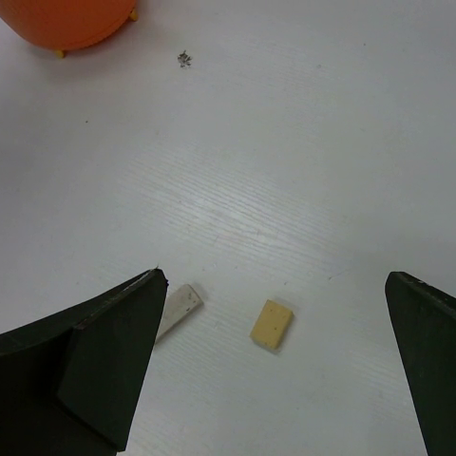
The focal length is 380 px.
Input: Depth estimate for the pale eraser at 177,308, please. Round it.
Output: approx. 12 inches
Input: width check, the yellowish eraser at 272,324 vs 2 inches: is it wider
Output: no
